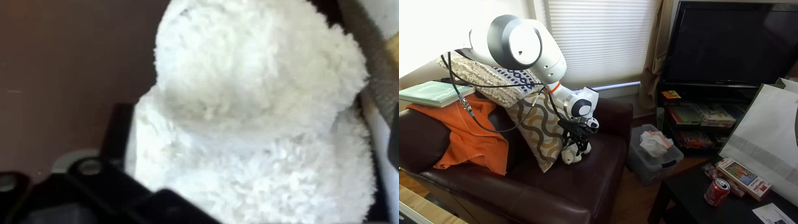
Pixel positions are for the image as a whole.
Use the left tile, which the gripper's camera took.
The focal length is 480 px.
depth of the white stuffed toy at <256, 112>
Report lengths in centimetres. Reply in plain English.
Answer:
From where the picture was taken, the white stuffed toy at <256, 112> is about 15.7 centimetres away.
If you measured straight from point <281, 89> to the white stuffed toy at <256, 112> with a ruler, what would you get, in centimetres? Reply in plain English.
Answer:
Measured point to point, point <281, 89> and the white stuffed toy at <256, 112> are 1.1 centimetres apart.
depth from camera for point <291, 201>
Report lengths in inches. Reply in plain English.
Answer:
Point <291, 201> lies at roughly 6.4 inches from the camera.
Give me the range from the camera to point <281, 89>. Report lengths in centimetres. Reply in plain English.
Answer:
The camera sees point <281, 89> at a depth of 15.6 centimetres.
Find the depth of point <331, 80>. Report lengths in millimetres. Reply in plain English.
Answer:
In this image, the depth of point <331, 80> is roughly 167 millimetres.
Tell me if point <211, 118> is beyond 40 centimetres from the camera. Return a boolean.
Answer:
false
